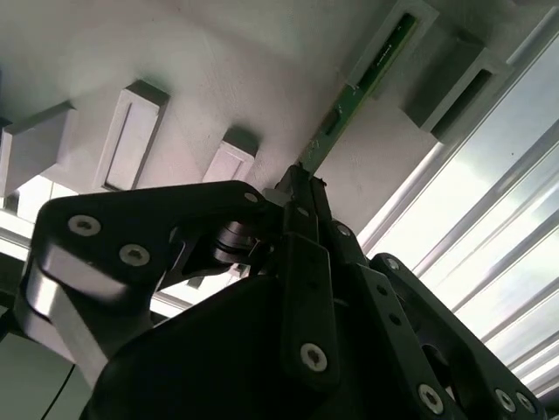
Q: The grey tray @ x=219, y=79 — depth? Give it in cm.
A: Estimated at 15.4 centimeters.
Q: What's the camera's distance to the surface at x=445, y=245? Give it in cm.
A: About 20.4 centimeters.
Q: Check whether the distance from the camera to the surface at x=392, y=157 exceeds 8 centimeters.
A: Yes
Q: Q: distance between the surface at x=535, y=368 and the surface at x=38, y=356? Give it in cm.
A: They're about 178.1 centimeters apart.
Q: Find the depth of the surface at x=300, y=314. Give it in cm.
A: Depth: 7.4 centimeters.
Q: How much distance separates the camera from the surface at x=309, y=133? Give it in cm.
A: About 16.5 centimeters from the camera.
